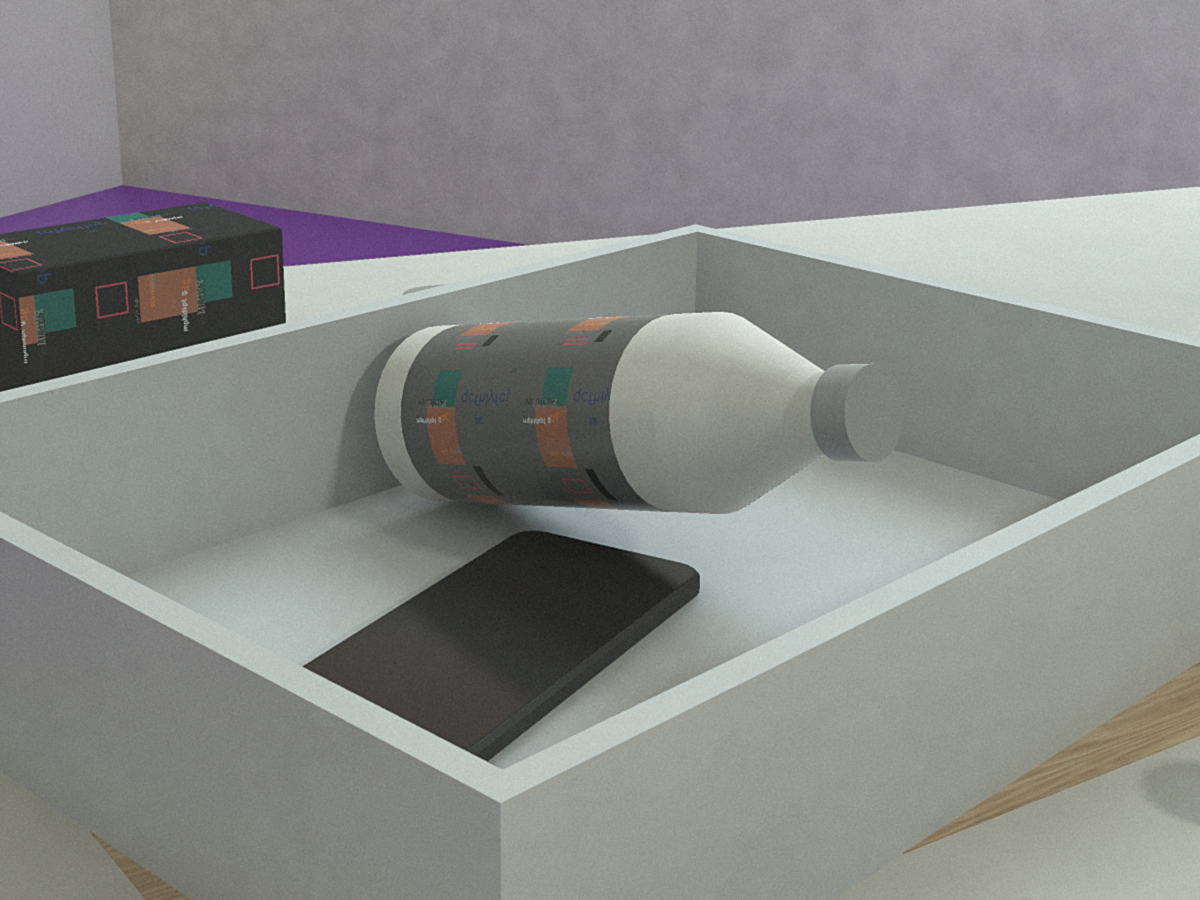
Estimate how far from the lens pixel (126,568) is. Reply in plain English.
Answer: Pixel (126,568) is at a depth of 66.3cm.
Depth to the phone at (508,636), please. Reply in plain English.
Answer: In camera coordinates, the phone at (508,636) has a depth of 60.4cm.
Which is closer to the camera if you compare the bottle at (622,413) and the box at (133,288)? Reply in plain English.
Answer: Measured from the camera, the closer of the bottle at (622,413) and the box at (133,288) is the bottle.
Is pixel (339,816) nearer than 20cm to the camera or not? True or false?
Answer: false
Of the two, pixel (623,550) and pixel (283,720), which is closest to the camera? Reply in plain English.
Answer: Pixel (623,550) and pixel (283,720) differ in depth, and the closer of them is pixel (283,720).
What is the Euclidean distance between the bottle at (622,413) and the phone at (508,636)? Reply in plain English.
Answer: Taking depth into account, the bottle at (622,413) and the phone at (508,636) are 8.0cm apart.
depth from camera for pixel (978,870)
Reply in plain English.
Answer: The distance from the camera to pixel (978,870) comes out to 50.2cm.
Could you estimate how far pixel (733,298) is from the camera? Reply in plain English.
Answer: From where the picture was taken, pixel (733,298) is about 83.4cm away.
